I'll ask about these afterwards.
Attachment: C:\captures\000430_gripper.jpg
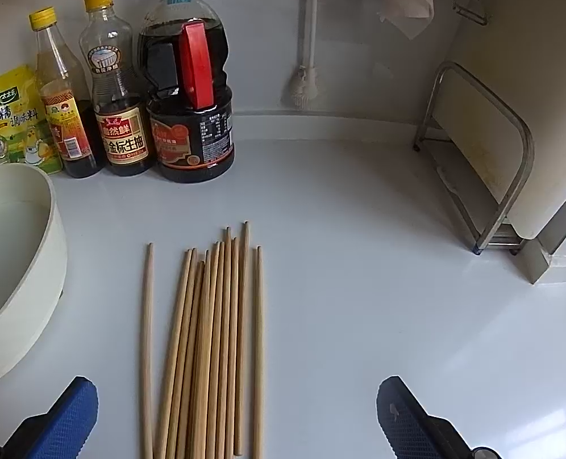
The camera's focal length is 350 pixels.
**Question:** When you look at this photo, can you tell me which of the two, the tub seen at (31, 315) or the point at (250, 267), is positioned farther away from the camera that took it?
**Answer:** The point at (250, 267) sits farther back.

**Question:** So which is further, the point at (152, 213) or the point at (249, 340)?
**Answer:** The point at (152, 213) is more distant.

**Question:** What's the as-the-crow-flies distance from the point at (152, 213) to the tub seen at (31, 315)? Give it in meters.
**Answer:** Around 0.188m.

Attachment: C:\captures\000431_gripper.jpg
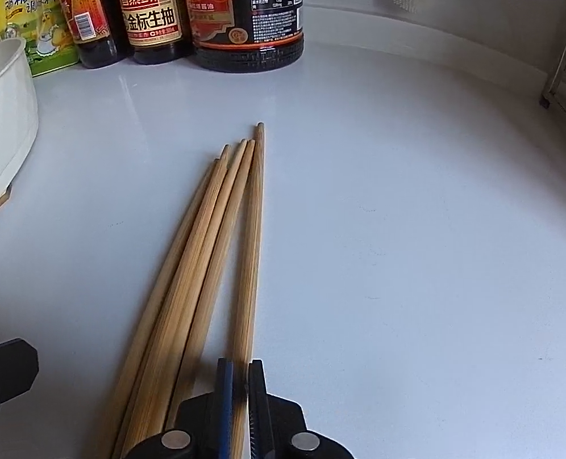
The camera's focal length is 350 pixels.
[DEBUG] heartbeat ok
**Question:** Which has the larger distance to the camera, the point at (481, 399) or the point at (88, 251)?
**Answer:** The point at (88, 251) is further away.

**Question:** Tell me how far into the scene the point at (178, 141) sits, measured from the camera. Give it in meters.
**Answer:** Roughly 0.216m from the viewpoint.

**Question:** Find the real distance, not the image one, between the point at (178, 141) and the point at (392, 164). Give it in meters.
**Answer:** About 0.134m.

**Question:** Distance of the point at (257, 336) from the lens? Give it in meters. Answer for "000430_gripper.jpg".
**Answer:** Somewhere near 0.288m.

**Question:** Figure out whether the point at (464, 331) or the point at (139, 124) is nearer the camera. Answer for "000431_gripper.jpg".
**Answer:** The point at (464, 331) is closest.

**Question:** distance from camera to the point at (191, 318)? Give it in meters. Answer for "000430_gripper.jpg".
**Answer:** It's 0.295m away.

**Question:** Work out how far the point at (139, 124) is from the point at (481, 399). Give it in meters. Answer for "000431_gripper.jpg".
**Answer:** Somewhere around 0.265m.

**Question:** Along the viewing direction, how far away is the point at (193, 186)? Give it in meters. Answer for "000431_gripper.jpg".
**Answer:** I'd say 0.189m.

